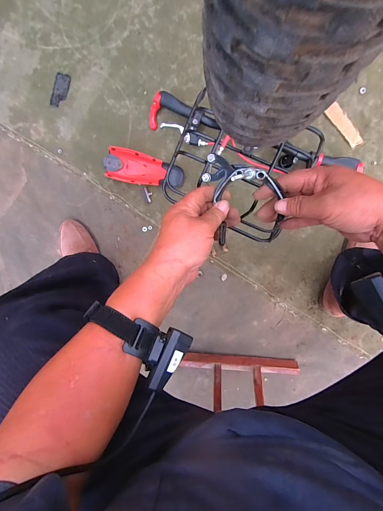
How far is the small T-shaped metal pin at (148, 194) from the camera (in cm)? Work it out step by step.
Opposite edges: (146, 186), (150, 203)
Actual size ≈ 4.6 cm
Size in pixels = √((150 − 146)² + (203 − 186)²) = 17 px
Focal length ≈ 270 px
Depth = focal length × actual size ÷ size in pixels = 270 × 4.6 ÷ 17 = 73.1 cm
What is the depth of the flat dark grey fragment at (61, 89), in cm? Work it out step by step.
Opposite edges: (64, 73), (56, 107)
Actual size ≈ 9.0 cm
Size in pixels = √((64 − 56)² + (107 − 73)²) = 35 px
Depth = focal length × actual size ÷ size in pixels = 270 × 9.0 ÷ 35 = 69.4 cm
